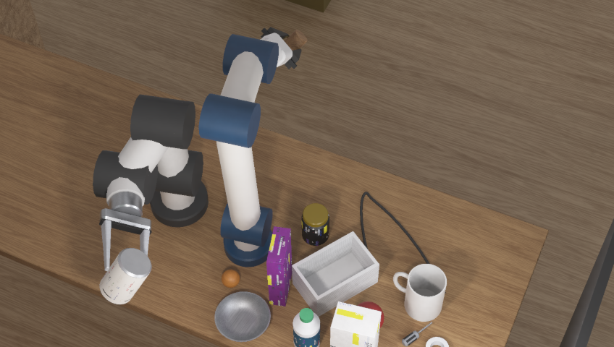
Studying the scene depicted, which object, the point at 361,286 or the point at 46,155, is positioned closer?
the point at 361,286

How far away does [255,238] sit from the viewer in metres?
2.41

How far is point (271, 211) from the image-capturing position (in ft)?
8.03

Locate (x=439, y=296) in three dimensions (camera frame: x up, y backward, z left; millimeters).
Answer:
(-272, -2340, -293)

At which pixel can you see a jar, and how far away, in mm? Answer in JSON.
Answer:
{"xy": [315, 224], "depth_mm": 2457}

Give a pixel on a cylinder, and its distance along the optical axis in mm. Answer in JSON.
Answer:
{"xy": [296, 40], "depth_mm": 2507}

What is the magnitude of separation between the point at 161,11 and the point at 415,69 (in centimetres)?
98.8

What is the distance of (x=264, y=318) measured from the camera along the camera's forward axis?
2.41 meters

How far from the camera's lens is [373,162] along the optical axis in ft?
11.85

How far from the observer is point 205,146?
270.8cm

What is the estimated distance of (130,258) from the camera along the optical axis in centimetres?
217.1

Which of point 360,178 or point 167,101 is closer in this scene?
point 167,101

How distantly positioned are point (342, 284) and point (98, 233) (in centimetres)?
62.0

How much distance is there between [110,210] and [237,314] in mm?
387

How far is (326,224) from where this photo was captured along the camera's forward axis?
2478 millimetres

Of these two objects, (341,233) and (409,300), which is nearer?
(409,300)

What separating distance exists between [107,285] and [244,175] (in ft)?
1.19

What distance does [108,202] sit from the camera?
2.33 meters

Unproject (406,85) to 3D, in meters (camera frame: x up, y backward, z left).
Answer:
(0.315, -3.806, -0.357)
